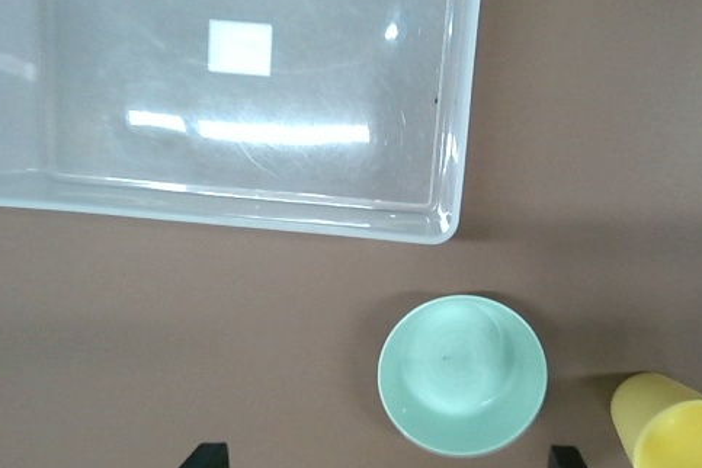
quick q: the cup or the white sticker, which is smaller in real life? Answer in JSON. Answer: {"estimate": "white sticker"}
Hey, the place where the cup near (x=688, y=446) is: how would the white sticker near (x=239, y=44) have to move to get there, in the camera's left/right, up/down and forward/back? Give it in cm. Count right and down and forward as positive. Answer in JSON. Answer: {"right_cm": 33, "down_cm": 29, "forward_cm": 1}
